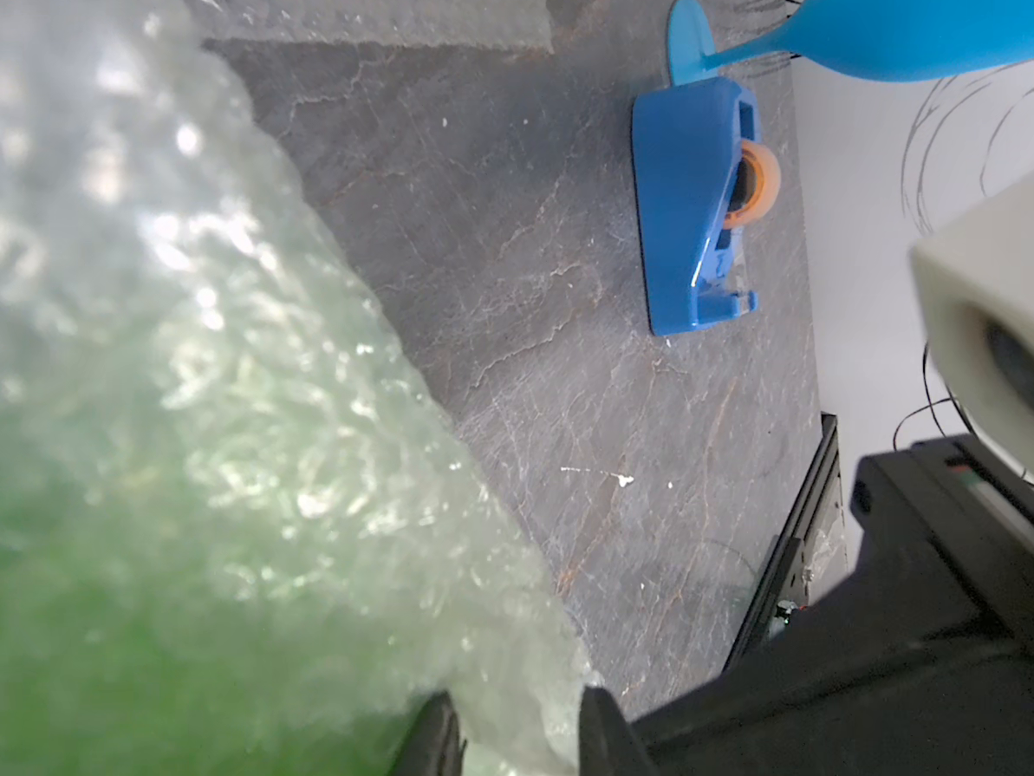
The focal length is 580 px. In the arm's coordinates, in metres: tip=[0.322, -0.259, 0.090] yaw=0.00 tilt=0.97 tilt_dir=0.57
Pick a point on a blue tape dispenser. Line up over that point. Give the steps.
Blue tape dispenser: pixel (693, 211)
Spot straight below the gripper: (262, 586)
Error right in the picture ≈ 0.209 m
Error up in the picture ≈ 0.125 m
Picture right, in the arm's axes = (cos(yaw), sin(yaw)) = (cos(0.00), sin(0.00)) = (1.000, 0.000)
Picture up, in the arm's axes = (-sin(yaw), cos(yaw)) = (0.000, 1.000)
Move = error right × picture right + error up × picture up = 0.209 × (1.000, 0.000) + 0.125 × (0.000, 1.000) = (0.209, 0.125) m
New position = tip + move = (0.322, -0.259) + (0.209, 0.125) = (0.531, -0.134) m
Length of the move = √(0.209² + 0.125²) = 0.244 m
Already lined up (within 0.02 m)? 0.244 ≥ 0.02, so no
